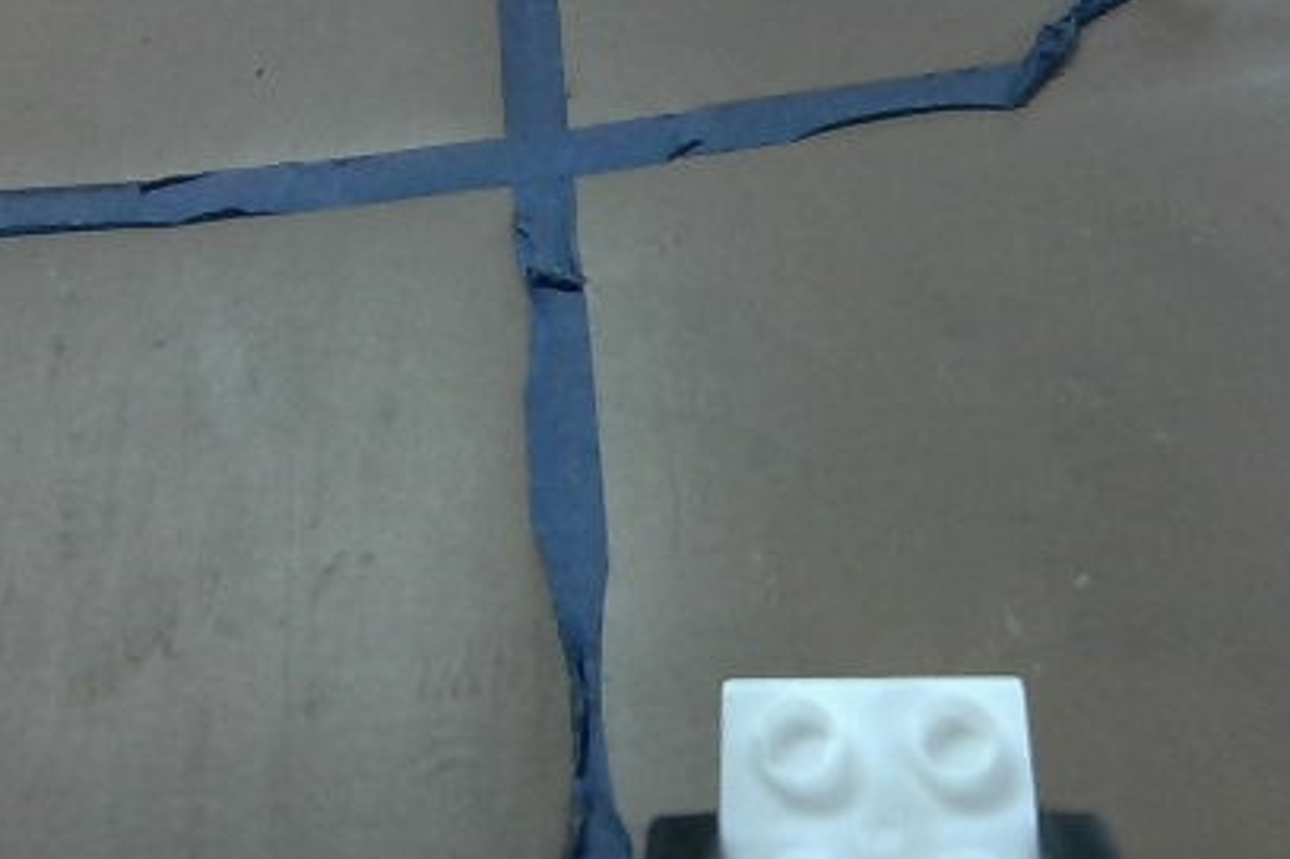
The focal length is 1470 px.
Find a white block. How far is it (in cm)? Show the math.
Position in the image: (876, 797)
Endpoints: (721, 855), (1038, 855)
Span in the image = 1038 − 721 = 317 px
True span ≈ 3.0 cm
Distance from the camera = focal length × true span ÷ span in the image = 1470 × 3.0 ÷ 317 = 13.9 cm
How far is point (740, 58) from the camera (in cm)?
24.0
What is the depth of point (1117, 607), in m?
0.18
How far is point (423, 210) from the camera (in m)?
0.23
